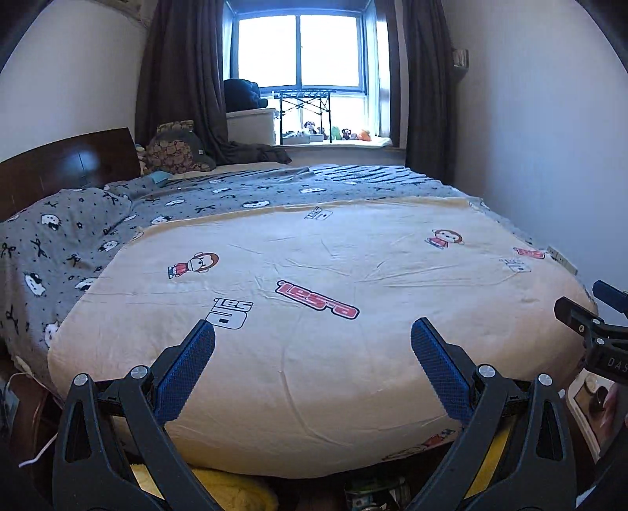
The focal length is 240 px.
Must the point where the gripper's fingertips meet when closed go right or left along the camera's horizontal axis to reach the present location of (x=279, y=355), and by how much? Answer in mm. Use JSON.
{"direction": "left", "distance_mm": 44}

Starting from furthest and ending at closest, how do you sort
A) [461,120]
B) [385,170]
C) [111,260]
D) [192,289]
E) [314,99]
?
[314,99], [461,120], [385,170], [111,260], [192,289]

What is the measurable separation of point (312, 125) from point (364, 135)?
54.6cm

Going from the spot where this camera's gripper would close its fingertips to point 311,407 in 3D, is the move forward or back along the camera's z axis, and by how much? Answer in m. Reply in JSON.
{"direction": "forward", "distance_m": 0.094}

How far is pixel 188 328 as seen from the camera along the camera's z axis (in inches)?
12.25

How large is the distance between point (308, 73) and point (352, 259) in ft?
8.001

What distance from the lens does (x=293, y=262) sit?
46.9 cm

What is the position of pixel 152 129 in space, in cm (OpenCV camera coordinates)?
(-127.9, -97.0, 140.6)

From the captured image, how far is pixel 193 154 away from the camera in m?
1.489

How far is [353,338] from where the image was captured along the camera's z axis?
29.8 centimetres

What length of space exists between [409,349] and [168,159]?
71.57 inches

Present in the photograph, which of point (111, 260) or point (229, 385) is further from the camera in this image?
point (111, 260)

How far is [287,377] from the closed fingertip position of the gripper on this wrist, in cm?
16.4

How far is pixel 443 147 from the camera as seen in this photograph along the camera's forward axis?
5.252 feet

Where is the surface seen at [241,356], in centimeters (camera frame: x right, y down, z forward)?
(-9.2, 12.9, 27.3)

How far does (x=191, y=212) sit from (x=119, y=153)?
108.7 centimetres

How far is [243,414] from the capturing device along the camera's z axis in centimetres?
21.5

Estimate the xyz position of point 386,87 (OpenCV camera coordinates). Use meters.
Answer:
(0.598, -1.392, 1.634)

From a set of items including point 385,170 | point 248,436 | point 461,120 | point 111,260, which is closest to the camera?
point 248,436

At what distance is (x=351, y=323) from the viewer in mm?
324

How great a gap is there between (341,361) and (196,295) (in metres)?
0.270

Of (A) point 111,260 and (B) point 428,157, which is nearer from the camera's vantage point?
(A) point 111,260

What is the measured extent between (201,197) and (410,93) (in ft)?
5.482

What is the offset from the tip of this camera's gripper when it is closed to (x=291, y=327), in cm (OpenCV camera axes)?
(-3.3, 6.7, 18.8)

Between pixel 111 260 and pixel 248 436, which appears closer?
pixel 248 436

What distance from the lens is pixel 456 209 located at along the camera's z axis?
2.338ft

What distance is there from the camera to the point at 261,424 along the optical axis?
21.1 centimetres
